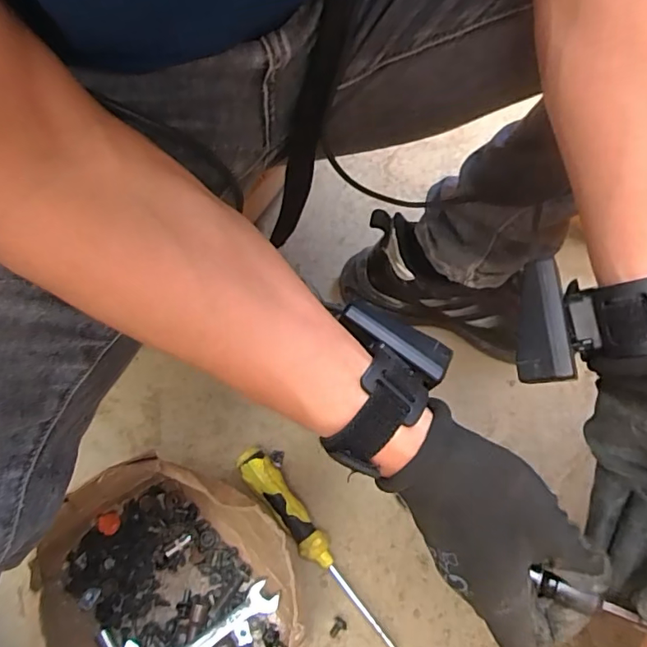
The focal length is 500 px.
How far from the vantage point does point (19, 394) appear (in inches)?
8.17

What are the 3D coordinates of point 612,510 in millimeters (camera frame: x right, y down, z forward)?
(169, 111, 313)

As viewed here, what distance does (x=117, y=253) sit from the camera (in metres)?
0.203

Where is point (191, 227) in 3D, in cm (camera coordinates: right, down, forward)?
(-6.1, -4.4, 22.5)

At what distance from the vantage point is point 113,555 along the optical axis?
0.401m

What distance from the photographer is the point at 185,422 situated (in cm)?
48.4

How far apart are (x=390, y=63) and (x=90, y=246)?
0.761 feet

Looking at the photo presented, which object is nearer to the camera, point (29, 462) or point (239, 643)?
point (29, 462)

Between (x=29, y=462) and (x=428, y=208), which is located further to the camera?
(x=428, y=208)

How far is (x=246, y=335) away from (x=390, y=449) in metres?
0.089

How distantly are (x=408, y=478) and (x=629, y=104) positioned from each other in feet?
0.617

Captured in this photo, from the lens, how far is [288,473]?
1.556 feet

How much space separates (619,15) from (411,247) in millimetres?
287

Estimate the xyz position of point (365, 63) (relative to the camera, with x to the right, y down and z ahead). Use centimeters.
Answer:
(2.5, -16.4, 33.1)

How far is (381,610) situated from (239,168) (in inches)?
14.83

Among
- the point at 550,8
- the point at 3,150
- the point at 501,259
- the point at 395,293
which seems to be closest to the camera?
the point at 3,150

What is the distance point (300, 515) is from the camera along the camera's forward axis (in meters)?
0.435

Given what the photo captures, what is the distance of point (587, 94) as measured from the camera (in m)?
0.237

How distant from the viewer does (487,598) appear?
0.253 meters

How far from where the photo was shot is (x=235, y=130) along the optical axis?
31.3cm

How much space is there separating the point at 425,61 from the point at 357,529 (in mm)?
377

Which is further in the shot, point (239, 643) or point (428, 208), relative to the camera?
point (428, 208)

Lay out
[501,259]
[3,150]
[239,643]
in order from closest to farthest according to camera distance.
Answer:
[3,150] → [239,643] → [501,259]
